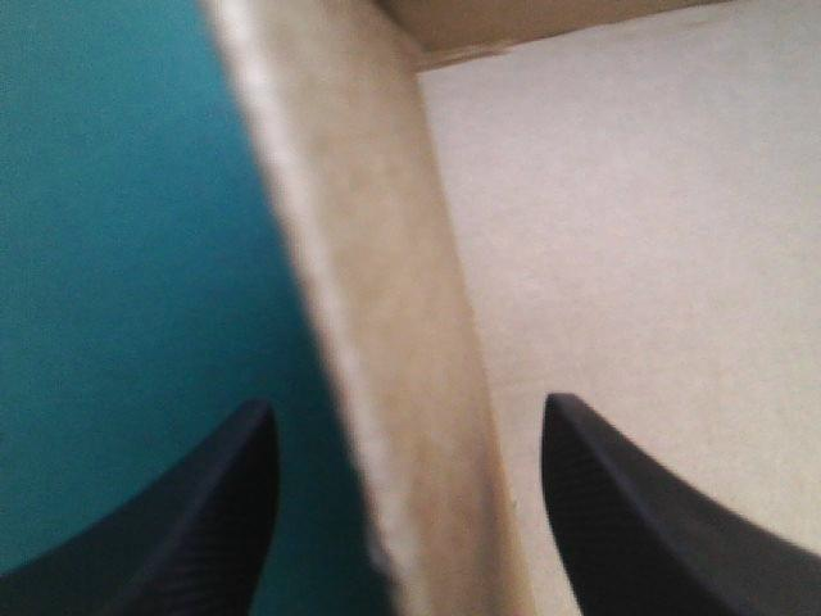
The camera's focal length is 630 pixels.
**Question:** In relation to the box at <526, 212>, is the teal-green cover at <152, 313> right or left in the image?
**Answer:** Left

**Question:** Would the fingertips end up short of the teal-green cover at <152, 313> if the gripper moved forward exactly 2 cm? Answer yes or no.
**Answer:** Yes

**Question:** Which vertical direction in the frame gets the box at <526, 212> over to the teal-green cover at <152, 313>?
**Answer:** Down

